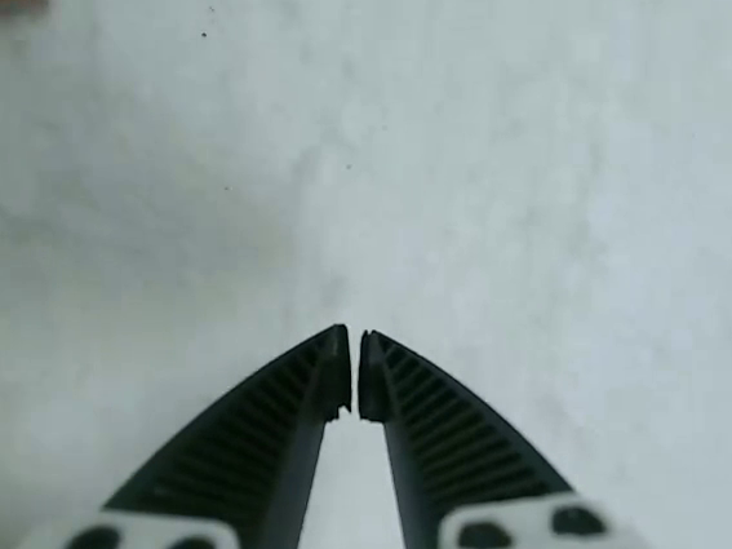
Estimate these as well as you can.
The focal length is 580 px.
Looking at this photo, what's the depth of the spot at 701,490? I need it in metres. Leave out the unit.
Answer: 0.17
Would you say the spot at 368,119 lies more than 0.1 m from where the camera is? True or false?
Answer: True
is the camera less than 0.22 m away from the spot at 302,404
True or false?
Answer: True
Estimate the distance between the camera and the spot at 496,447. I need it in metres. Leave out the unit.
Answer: 0.09
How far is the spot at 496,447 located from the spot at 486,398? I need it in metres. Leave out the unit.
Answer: 0.07
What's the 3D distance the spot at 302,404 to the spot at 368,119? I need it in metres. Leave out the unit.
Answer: 0.08
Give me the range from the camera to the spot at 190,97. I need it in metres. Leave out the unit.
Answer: 0.15
